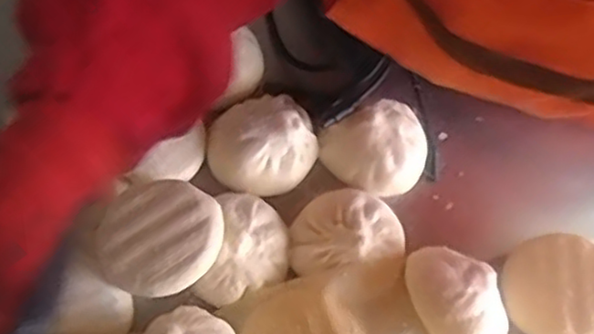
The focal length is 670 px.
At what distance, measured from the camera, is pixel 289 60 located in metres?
0.51

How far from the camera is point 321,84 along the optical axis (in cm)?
51.5

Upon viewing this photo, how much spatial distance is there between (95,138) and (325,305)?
24.2 cm

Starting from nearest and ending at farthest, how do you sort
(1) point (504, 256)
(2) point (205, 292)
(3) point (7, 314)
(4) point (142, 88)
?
(3) point (7, 314), (4) point (142, 88), (2) point (205, 292), (1) point (504, 256)

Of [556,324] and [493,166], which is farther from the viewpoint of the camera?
[493,166]

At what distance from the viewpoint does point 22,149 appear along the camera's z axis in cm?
24.2

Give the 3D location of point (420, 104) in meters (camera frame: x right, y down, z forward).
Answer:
(0.096, -0.049, 0.536)

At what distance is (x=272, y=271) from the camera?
18.17 inches

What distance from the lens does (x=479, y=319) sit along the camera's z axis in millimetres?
434

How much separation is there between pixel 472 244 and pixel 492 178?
0.183 ft

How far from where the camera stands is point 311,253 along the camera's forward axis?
1.536 feet

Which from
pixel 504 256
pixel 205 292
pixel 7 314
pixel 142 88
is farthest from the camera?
pixel 504 256

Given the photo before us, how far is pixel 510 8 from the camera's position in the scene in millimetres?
246

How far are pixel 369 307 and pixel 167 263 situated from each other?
0.14 metres

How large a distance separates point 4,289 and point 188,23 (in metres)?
0.14

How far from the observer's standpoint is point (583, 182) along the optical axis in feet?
1.77

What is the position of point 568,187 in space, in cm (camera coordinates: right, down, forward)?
(21.0, 1.6, 53.9)

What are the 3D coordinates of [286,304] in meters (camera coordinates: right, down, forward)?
(-0.008, 0.093, 0.455)

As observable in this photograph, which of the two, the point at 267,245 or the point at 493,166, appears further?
the point at 493,166

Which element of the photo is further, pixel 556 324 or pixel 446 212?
pixel 446 212

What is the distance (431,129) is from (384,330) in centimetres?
17.1

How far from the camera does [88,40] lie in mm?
253

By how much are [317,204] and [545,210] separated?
18.2cm
